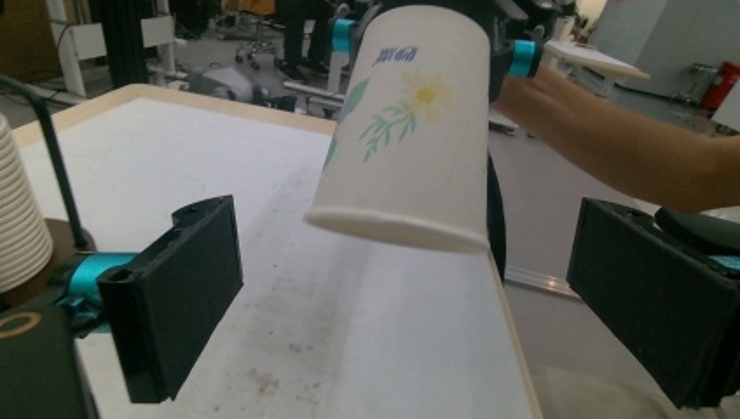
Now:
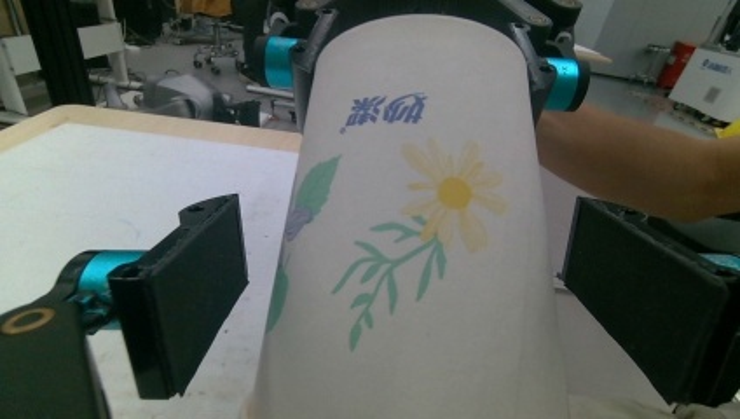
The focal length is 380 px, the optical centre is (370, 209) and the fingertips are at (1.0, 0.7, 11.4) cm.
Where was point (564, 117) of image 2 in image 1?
[568, 103]
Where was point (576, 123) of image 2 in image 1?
[582, 111]
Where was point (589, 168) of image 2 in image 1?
[594, 153]
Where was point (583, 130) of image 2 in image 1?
[589, 118]
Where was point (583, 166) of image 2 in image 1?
[589, 151]
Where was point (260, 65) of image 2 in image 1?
[329, 37]
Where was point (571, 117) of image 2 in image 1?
[575, 104]
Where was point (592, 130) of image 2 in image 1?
[597, 119]
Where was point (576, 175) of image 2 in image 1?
[582, 158]
